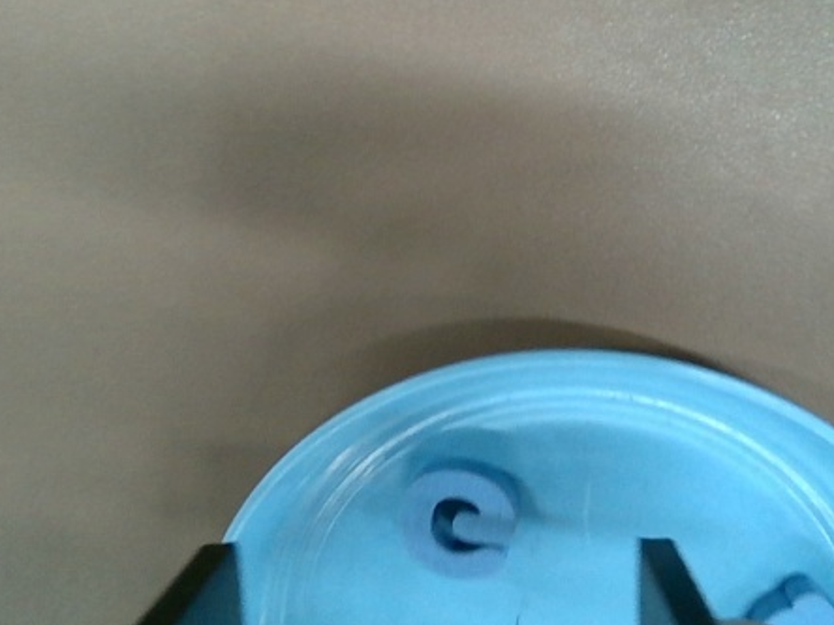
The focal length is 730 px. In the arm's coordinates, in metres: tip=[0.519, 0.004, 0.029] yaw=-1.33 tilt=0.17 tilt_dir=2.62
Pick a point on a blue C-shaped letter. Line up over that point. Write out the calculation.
Blue C-shaped letter: at (463, 518)
Going straight down, the gripper lands at: (456, 501)
Gap right in the picture ≈ 0.001 m
Gap up in the picture ≈ -0.007 m
Picture right, in the arm's axes = (cos(yaw), sin(yaw)) = (cos(-1.33), sin(-1.33)) = (0.238, -0.971)
Picture up, in the arm's axes = (-sin(yaw), cos(yaw)) = (0.971, 0.238)
Move = gap right × picture right + gap up × picture up = 0.001 × (0.238, -0.971) + (-0.007) × (0.971, 0.238) = (-0.007, -0.003) m
New position = tip + move = (0.519, 0.004) + (-0.007, -0.003) = (0.512, 0.001) m
Length of the move = √((-0.007)² + (-0.003)²) = 0.008 m
Lined up before moving (within 0.02 m)? 0.008 < 0.02, so yes
